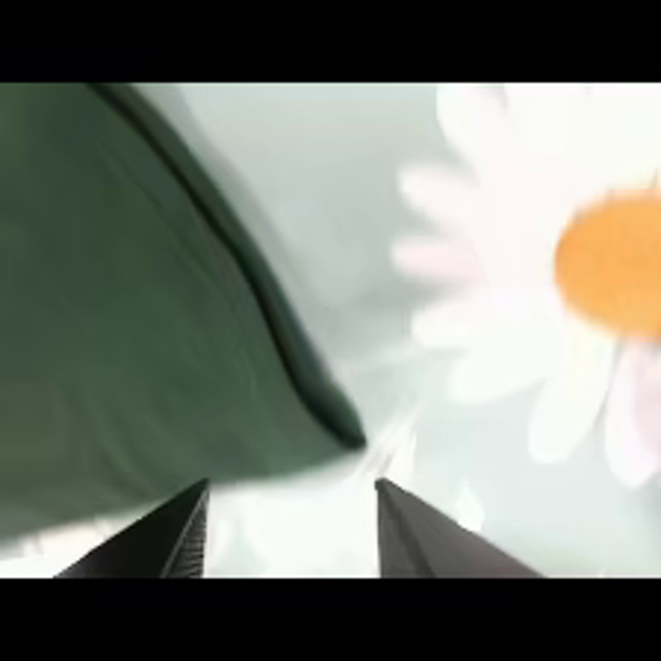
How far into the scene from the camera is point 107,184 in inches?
9.40

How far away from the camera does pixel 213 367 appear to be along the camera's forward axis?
0.264 meters

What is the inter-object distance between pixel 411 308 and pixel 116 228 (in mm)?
115

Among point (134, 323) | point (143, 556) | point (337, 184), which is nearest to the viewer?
point (143, 556)

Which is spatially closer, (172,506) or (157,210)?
(172,506)

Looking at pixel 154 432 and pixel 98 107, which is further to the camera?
pixel 154 432

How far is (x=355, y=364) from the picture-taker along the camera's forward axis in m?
0.227

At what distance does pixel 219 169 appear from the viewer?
21.2 centimetres

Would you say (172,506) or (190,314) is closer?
(172,506)

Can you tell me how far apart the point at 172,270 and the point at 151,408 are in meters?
0.077

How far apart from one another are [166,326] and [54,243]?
2.23 inches

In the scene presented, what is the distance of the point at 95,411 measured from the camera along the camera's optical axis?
0.322 meters

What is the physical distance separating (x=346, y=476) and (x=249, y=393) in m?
0.049

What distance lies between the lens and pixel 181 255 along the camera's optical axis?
0.788 ft

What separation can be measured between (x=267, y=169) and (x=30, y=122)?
95mm

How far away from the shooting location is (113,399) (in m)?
0.309

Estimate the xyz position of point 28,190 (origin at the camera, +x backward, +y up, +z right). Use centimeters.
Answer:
(-26.0, 6.8, -9.9)

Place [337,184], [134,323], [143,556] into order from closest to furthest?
1. [143,556]
2. [337,184]
3. [134,323]

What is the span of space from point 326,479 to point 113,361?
0.106m

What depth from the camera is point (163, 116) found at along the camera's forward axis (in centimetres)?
21.2

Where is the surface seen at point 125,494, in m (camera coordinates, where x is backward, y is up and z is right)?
(-0.350, -0.066, -0.084)

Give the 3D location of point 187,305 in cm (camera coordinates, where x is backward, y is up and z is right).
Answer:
(-25.3, 2.3, -3.7)

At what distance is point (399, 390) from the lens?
0.224 m
